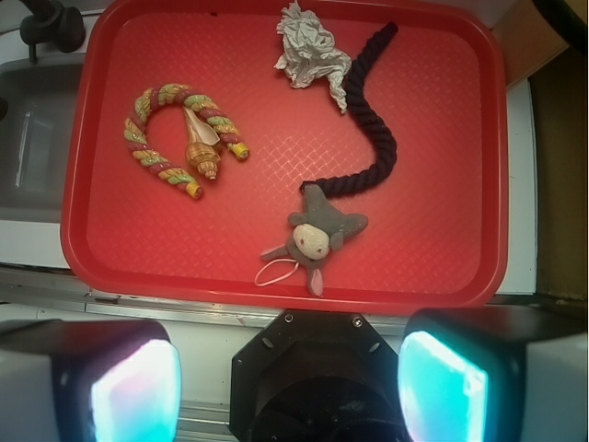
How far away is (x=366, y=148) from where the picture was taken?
287 mm

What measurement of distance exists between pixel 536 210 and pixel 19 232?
0.52 meters

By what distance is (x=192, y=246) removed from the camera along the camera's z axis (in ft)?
0.93

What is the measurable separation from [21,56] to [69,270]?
0.25 metres

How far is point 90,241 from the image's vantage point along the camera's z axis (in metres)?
0.29

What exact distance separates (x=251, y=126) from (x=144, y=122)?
10.3 centimetres

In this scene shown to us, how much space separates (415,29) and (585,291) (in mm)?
294

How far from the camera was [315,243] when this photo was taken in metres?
0.25

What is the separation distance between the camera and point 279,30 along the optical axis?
277 millimetres

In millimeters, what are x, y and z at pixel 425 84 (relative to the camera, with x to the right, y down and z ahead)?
(145, -140, 293)

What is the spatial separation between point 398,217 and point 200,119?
210 mm

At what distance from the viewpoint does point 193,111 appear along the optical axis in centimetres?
28.6

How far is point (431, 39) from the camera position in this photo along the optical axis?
0.973ft

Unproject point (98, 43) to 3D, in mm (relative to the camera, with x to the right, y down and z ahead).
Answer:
(-184, -184, 288)

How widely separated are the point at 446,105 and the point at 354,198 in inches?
5.26

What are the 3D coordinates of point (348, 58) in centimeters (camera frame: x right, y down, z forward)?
(6.2, -15.1, 26.9)

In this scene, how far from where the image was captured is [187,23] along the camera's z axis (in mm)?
302

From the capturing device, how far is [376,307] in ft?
0.87
